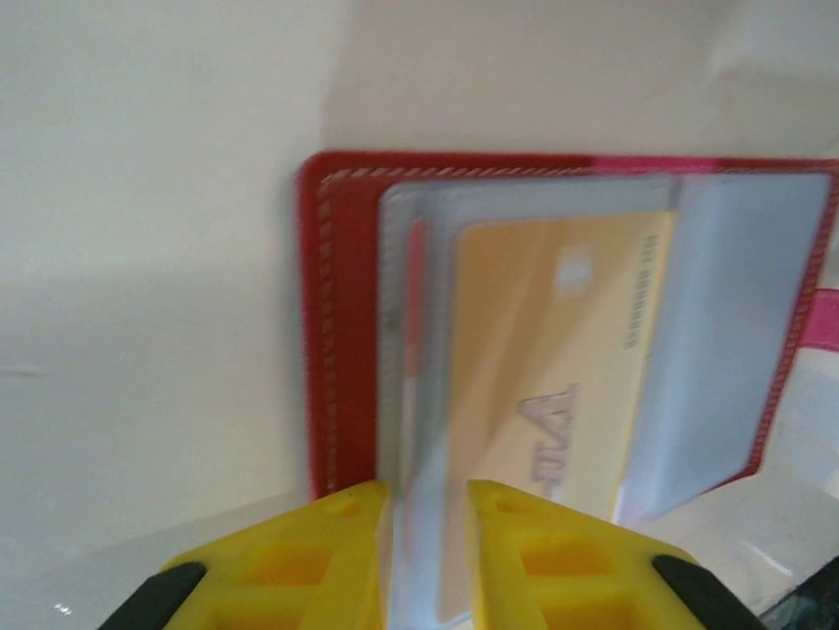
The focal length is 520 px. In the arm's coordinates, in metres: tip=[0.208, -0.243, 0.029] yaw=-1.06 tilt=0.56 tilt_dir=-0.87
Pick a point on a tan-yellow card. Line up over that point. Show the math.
Tan-yellow card: at (557, 294)
Going straight down, the gripper lands at: (421, 498)
Error right in the image ≈ 0.029 m
Error up in the image ≈ 0.035 m
Image right, in the arm's axes = (cos(yaw), sin(yaw)) = (cos(-1.06), sin(-1.06)) = (0.489, -0.872)
Image up, in the arm's axes = (-sin(yaw), cos(yaw)) = (0.872, 0.489)
Move = error right × image right + error up × image up = 0.029 × (0.489, -0.872) + 0.035 × (0.872, 0.489) = (0.045, -0.008) m
Goal = tip + move = (0.208, -0.243) + (0.045, -0.008) = (0.253, -0.251) m
Length of the move = √(0.045² + (-0.008)²) = 0.046 m
Lined up already (within 0.02 m)? 0.046 ≥ 0.02, so no
